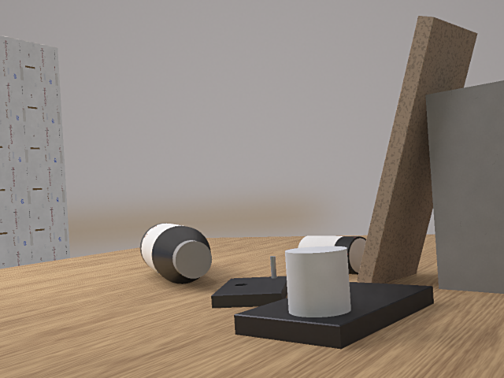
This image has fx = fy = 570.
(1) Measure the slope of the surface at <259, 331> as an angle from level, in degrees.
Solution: 90
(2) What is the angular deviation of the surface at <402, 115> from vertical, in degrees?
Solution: 0
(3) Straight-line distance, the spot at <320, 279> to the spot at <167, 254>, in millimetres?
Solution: 221
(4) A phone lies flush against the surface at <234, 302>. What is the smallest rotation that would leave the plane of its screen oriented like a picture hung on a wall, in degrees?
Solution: 0
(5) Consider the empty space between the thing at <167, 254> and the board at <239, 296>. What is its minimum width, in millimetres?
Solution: 19
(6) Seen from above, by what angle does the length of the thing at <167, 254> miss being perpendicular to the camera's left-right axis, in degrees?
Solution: 18
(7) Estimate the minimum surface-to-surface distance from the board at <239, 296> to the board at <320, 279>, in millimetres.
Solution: 22
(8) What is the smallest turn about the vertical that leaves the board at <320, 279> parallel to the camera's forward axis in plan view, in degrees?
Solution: 39
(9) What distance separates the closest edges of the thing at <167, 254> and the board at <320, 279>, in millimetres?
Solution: 116
